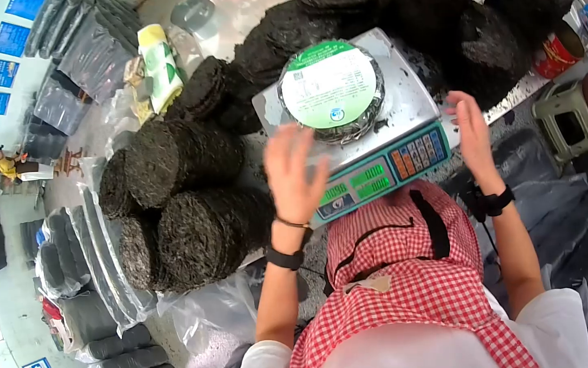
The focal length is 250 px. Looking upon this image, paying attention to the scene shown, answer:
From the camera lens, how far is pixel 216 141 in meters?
0.67

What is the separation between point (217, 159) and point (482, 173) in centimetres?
61.5

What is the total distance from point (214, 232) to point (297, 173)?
217 millimetres

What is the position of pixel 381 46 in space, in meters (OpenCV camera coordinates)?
(0.173, -0.281, 0.429)

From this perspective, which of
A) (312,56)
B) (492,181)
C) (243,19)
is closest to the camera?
(492,181)

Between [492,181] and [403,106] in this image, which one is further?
[403,106]

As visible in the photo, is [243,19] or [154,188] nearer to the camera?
[154,188]

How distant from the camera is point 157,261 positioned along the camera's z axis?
53.4cm

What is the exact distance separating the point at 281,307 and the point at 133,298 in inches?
34.80

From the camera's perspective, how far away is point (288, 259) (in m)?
0.38

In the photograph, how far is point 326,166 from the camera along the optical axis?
364 mm

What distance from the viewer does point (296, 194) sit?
1.142ft

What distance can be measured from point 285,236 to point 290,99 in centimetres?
22.3

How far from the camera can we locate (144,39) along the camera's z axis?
895 mm

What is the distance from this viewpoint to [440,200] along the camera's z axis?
52.5 centimetres

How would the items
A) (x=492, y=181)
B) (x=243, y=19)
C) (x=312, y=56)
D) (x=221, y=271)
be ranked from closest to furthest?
(x=492, y=181) < (x=312, y=56) < (x=221, y=271) < (x=243, y=19)

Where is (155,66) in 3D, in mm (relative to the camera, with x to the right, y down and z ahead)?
(-639, -539, 921)

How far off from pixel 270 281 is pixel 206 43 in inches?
37.72

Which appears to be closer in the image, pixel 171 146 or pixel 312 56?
pixel 312 56

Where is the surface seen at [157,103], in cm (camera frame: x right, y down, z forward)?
(-57.2, -33.5, 89.5)

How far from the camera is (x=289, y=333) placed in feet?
1.23

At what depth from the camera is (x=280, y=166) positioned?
1.124 feet

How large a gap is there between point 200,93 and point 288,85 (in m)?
0.40
